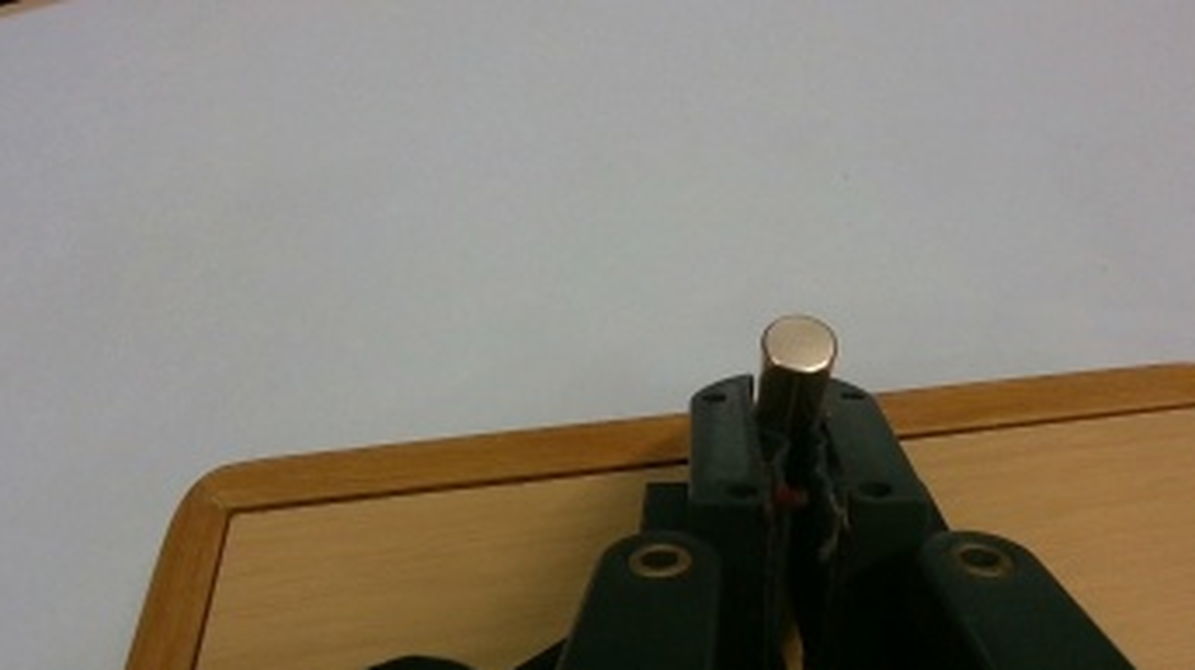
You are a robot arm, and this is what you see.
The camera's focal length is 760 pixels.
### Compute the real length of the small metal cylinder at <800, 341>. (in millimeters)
13

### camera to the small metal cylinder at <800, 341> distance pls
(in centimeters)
8.6

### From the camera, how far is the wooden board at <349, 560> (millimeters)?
108

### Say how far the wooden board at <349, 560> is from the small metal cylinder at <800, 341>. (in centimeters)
7.2

